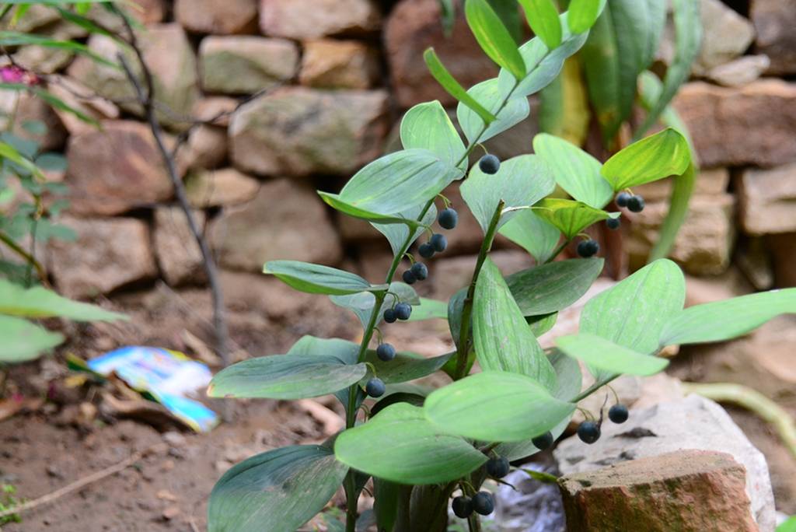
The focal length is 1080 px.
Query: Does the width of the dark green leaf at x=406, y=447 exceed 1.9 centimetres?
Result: Yes.
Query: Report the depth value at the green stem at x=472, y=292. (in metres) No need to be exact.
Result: 0.72 metres.
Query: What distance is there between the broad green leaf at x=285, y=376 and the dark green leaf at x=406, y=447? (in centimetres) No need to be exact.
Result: 9 centimetres.
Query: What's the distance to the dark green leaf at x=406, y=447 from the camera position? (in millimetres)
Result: 612 millimetres.
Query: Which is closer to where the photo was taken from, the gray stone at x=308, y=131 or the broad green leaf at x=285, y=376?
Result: The broad green leaf.
